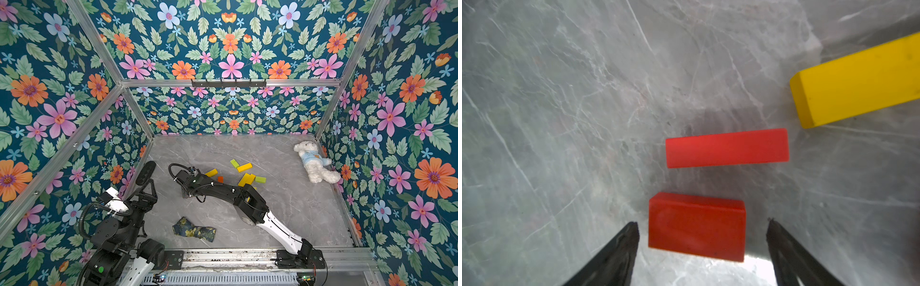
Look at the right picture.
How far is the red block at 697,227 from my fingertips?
roughly 0.1 inches
